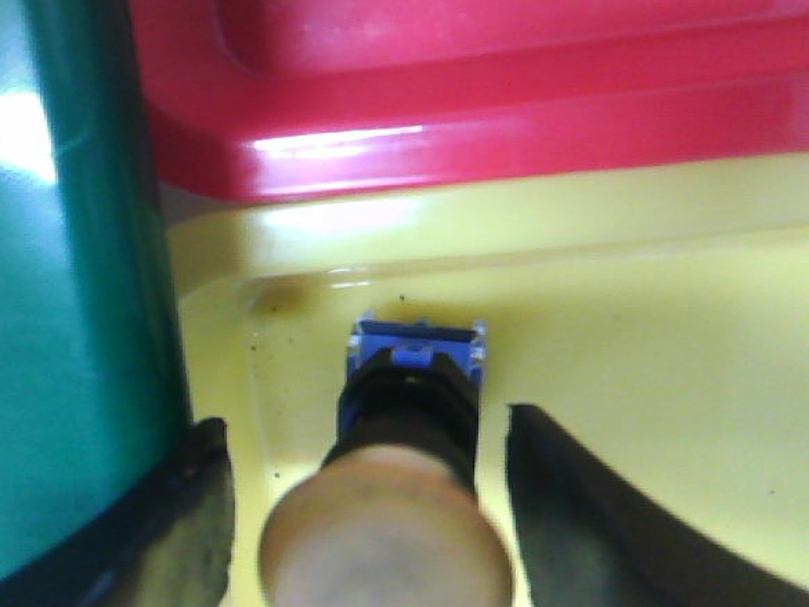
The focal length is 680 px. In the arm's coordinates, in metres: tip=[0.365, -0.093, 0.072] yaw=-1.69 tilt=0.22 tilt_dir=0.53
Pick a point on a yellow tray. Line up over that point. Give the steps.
Yellow tray: pixel (643, 339)
Going straight down, the gripper lands at: (379, 466)
Error right in the image ≈ 0.057 m
Error up in the image ≈ 0.006 m
Image right, in the arm's axes = (cos(yaw), sin(yaw)) = (cos(-1.69), sin(-1.69)) = (-0.119, -0.993)
Image up, in the arm's axes = (-sin(yaw), cos(yaw)) = (0.993, -0.119)
Move = error right × image right + error up × image up = 0.057 × (-0.119, -0.993) + 0.006 × (0.993, -0.119) = (-0.001, -0.057) m
Target = tip + move = (0.365, -0.093) + (-0.001, -0.057) = (0.364, -0.150) m
Length of the move = √((-0.001)² + (-0.057)²) = 0.057 m
Lined up to begin with (within 0.02 m)? 0.057 ≥ 0.02, so no
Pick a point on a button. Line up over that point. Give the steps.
Button: pixel (401, 517)
Going straight down, the gripper lands at: (379, 466)
Error right in the image ≈ 0.005 m
Error up in the image ≈ 0.002 m
Image right, in the arm's axes = (cos(yaw), sin(yaw)) = (cos(-1.69), sin(-1.69)) = (-0.119, -0.993)
Image up, in the arm's axes = (-sin(yaw), cos(yaw)) = (0.993, -0.119)
Move = error right × image right + error up × image up = 0.005 × (-0.119, -0.993) + 0.002 × (0.993, -0.119) = (0.001, -0.005) m
Target = tip + move = (0.365, -0.093) + (0.001, -0.005) = (0.366, -0.098) m
Length of the move = √(0.001² + (-0.005)²) = 0.005 m
Lined up to begin with (within 0.02 m)? 0.005 < 0.02, so yes
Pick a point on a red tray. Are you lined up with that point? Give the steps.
Red tray: pixel (477, 89)
Going straight down, the gripper lands at: (379, 466)
Error right in the image ≈ 0.016 m
Error up in the image ≈ 0.064 m
Image right, in the arm's axes = (cos(yaw), sin(yaw)) = (cos(-1.69), sin(-1.69)) = (-0.119, -0.993)
Image up, in the arm's axes = (-sin(yaw), cos(yaw)) = (0.993, -0.119)
Move = error right × image right + error up × image up = 0.016 × (-0.119, -0.993) + 0.064 × (0.993, -0.119) = (0.062, -0.024) m
Target = tip + move = (0.365, -0.093) + (0.062, -0.024) = (0.427, -0.117) m
Length of the move = √(0.062² + (-0.024)²) = 0.066 m
Lined up (within 0.02 m)? 0.066 ≥ 0.02, so no
